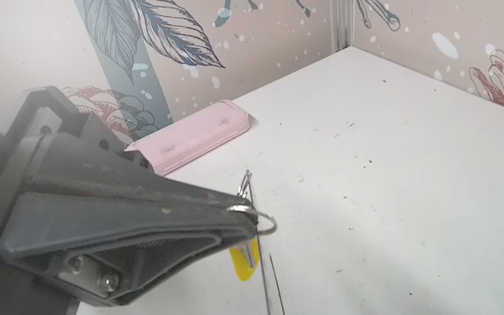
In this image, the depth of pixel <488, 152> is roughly 513 millimetres.
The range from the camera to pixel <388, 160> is 541 millimetres.
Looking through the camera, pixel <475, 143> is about 533 millimetres away.
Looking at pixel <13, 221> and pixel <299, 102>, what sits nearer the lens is pixel <13, 221>.
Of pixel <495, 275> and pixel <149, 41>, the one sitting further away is pixel <149, 41>.
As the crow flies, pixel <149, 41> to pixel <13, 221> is 629 millimetres.
